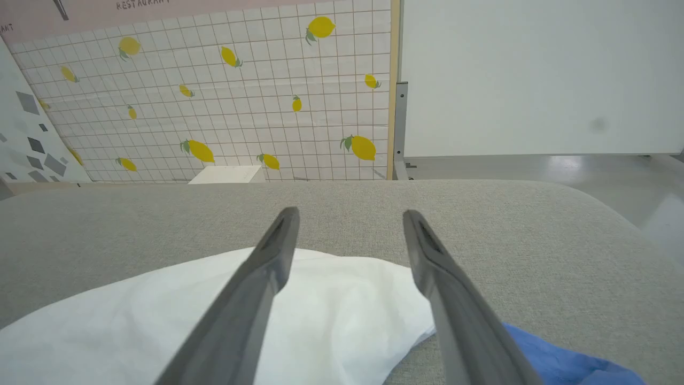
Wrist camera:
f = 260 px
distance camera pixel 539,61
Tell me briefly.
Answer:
The camera sees pixel 539,61 at a depth of 821 mm.
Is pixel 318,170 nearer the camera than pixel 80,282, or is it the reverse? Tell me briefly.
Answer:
Of pixel 318,170 and pixel 80,282, nearest the camera position is pixel 80,282.
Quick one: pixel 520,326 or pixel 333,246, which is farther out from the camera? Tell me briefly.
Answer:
Of pixel 333,246 and pixel 520,326, the one sitting further away is pixel 333,246.
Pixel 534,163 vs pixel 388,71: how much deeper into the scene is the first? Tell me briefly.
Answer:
Pixel 534,163 is farther from the camera than pixel 388,71 by 306 mm.
